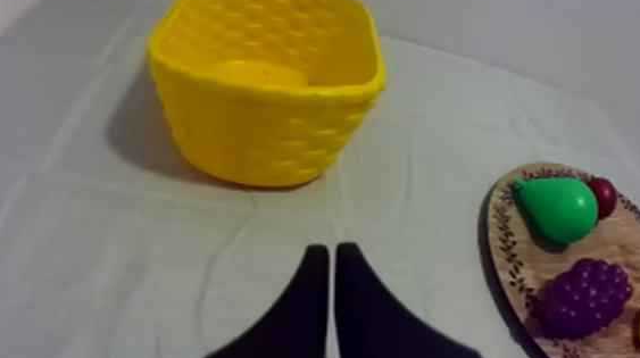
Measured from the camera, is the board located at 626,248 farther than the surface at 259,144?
Yes

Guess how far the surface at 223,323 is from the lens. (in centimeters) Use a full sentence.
Seen from the camera, the surface at 223,323 lies at a depth of 28.8 cm.

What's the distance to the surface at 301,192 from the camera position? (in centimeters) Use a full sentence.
From where the picture was taken, the surface at 301,192 is about 40.1 cm away.

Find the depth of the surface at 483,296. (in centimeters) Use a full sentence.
The camera is separated from the surface at 483,296 by 35.0 cm.

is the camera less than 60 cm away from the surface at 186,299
Yes

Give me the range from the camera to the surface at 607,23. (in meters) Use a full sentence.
The distance from the camera to the surface at 607,23 is 0.638 m.

